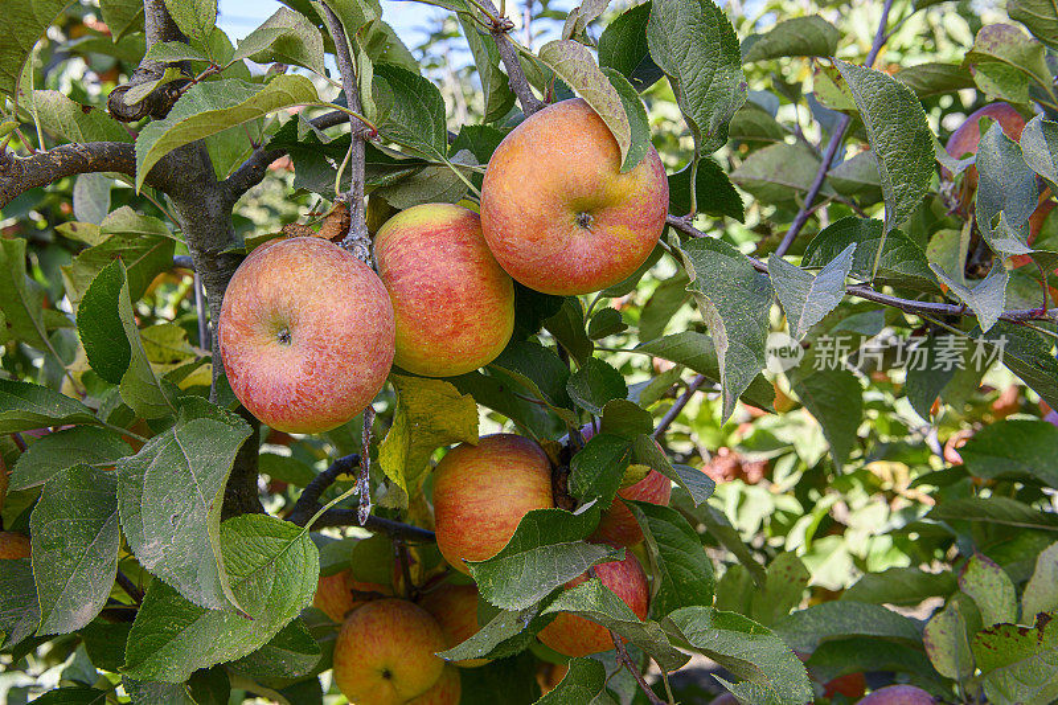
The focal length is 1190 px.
1. whats closer to the camera the spot at (x=446, y=382) or the green leaf at (x=181, y=505)
Reply in plain English.
Of the two, the spot at (x=446, y=382) and the green leaf at (x=181, y=505), the one nearest the camera is the green leaf at (x=181, y=505).
2. whats closer to the camera the spot at (x=397, y=101) or the apple at (x=570, y=203)
Reply in plain English.
Of the two, the spot at (x=397, y=101) and the apple at (x=570, y=203), the one nearest the camera is the apple at (x=570, y=203).
3. Camera-to-spot at (x=255, y=598) range? Reply in plain English.
The spot at (x=255, y=598) sits 47.1 centimetres from the camera.
4. Is the spot at (x=294, y=40) more distant from the camera than 30 centimetres? Answer yes or no.
yes
5. Measure how far the green leaf at (x=181, y=505) and the apple at (x=570, y=203) are from each other. Reply in plain English.
Straight-line distance, the green leaf at (x=181, y=505) to the apple at (x=570, y=203): 19.5 centimetres.
